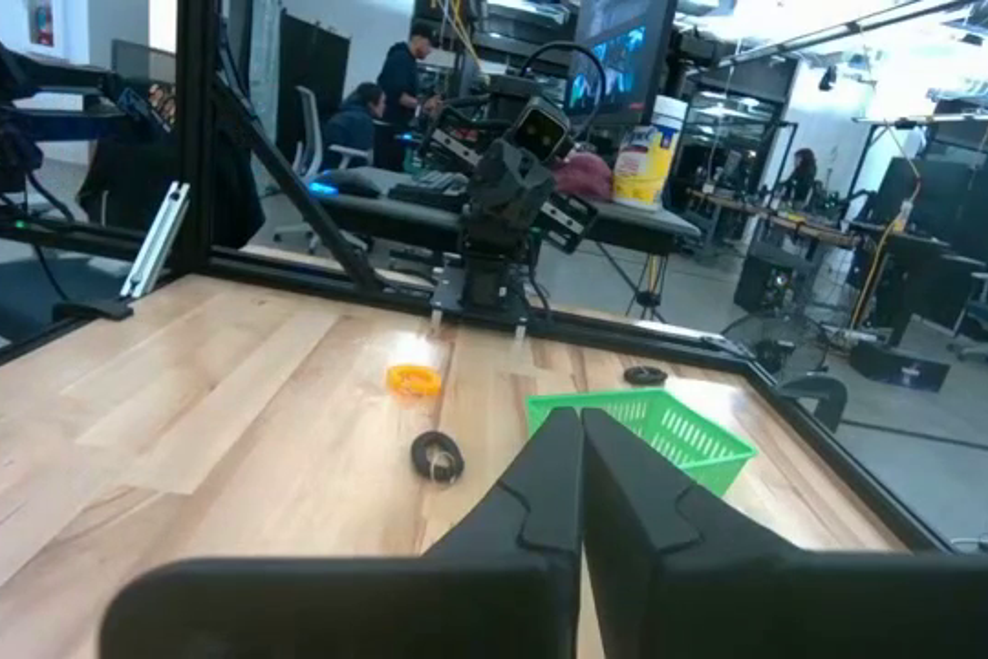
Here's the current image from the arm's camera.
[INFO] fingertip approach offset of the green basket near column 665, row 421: 36.6 centimetres
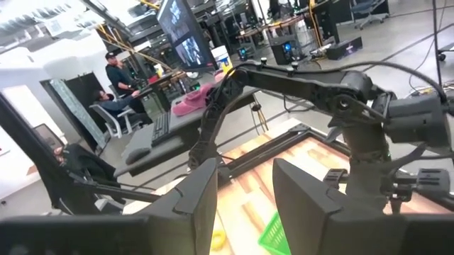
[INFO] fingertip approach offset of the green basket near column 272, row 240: 25.6 centimetres
